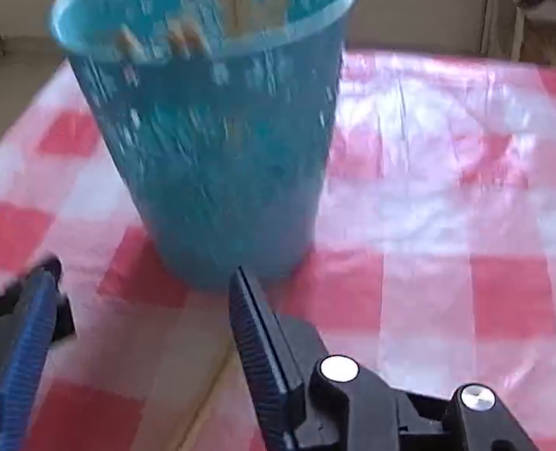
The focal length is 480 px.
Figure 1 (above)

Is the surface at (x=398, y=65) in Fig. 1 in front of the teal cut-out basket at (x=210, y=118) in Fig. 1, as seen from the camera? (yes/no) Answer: No.
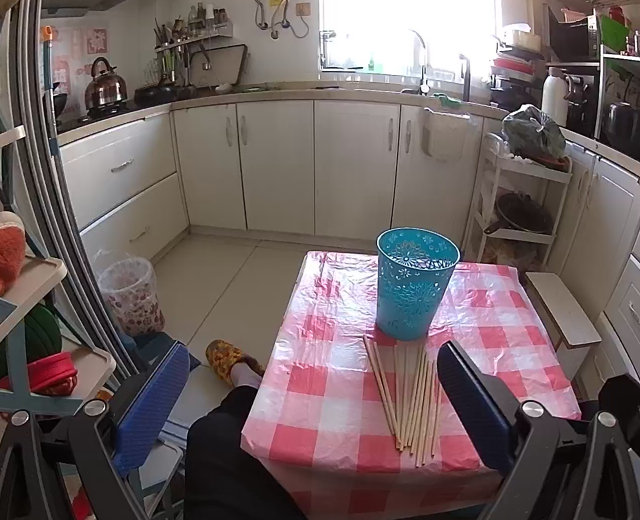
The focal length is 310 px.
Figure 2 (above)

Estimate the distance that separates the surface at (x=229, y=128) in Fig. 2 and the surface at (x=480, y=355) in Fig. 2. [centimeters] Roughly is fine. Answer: 137 centimetres.
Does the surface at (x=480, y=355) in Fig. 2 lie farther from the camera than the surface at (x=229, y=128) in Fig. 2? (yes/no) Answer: No.
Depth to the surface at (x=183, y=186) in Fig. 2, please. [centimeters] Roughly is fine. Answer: 154 centimetres.
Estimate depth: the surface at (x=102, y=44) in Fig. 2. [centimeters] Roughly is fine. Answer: 114 centimetres.
